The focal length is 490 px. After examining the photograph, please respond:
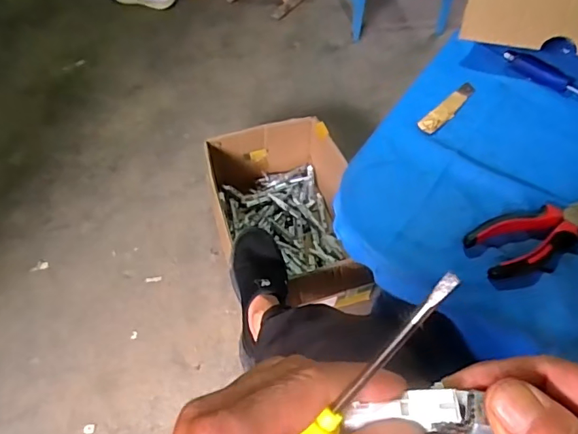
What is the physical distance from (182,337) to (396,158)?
746 mm

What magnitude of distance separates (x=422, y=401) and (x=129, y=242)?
110.3 centimetres

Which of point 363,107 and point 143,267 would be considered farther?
point 363,107

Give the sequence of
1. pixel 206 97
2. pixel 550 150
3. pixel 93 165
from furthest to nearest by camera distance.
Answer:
1. pixel 206 97
2. pixel 93 165
3. pixel 550 150

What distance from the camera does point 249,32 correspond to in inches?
68.95

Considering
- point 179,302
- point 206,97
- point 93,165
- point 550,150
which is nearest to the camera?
point 550,150

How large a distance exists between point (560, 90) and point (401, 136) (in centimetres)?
23.0

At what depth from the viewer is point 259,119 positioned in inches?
59.49

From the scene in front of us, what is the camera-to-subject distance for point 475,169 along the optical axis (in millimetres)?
535

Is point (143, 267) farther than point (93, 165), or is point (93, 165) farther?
point (93, 165)

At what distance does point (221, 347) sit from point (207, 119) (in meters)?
0.72

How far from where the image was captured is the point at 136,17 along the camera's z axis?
1811 mm

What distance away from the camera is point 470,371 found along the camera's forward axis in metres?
0.22

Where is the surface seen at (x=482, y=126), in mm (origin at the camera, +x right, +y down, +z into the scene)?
(227, -106, 578)

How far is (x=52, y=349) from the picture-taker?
1.06 m

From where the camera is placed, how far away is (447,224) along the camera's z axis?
1.584ft

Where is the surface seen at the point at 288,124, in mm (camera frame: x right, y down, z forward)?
(-2, -233, 1241)

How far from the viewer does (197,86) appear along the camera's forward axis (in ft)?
5.16

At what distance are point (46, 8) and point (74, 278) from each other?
1239 mm

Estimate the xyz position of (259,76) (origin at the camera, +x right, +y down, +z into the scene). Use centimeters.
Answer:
(-9.4, -45.5, 158.9)

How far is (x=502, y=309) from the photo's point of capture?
435 millimetres

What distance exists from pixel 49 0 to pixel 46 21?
0.543ft
